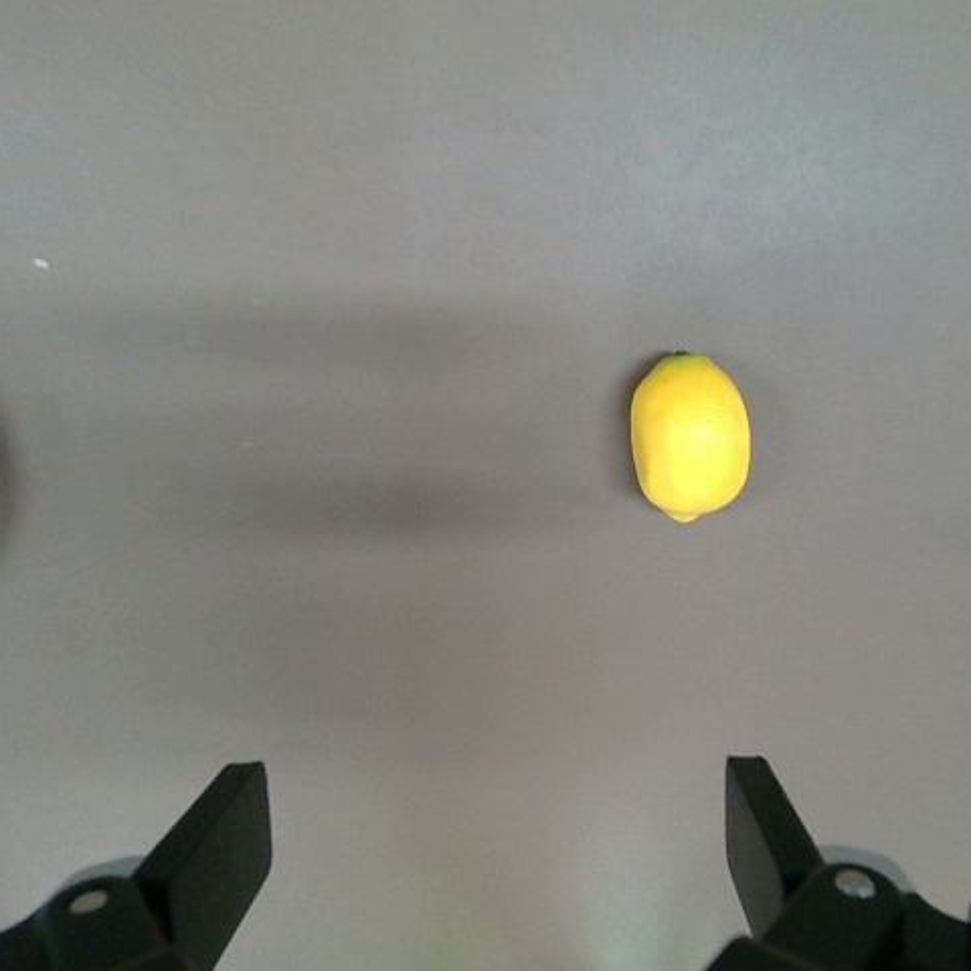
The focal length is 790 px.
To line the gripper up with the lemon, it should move 82 mm right and 61 mm up.
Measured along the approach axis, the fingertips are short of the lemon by 228 mm.
